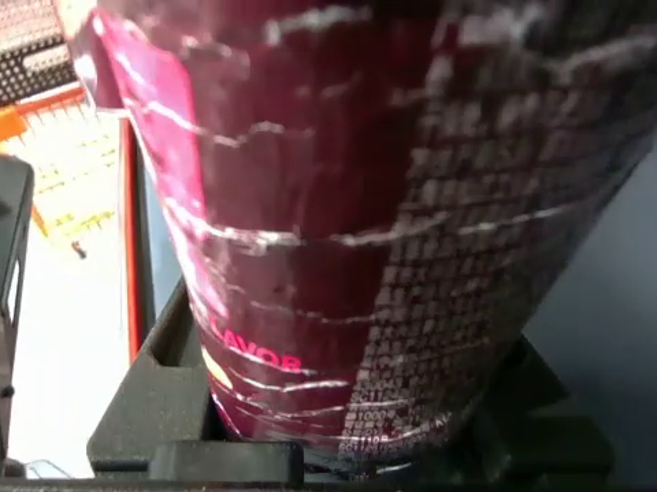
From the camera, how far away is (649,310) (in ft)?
0.67

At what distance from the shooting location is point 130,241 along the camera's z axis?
9.24 inches

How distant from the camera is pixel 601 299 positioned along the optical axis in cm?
20.9

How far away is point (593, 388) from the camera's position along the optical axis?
18.4 cm

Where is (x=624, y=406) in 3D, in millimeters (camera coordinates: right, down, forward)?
(113, 62, 180)

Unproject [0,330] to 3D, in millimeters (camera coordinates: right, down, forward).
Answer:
(-276, 71, 353)

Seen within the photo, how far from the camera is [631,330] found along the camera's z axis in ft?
0.66

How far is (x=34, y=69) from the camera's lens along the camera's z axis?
0.56m

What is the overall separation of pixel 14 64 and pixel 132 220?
479 mm

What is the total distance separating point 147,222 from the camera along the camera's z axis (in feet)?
0.80

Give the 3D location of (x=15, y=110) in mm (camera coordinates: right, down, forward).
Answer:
(-423, -184, 568)

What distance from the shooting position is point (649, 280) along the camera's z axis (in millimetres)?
214

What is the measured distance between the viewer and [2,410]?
33.1 centimetres
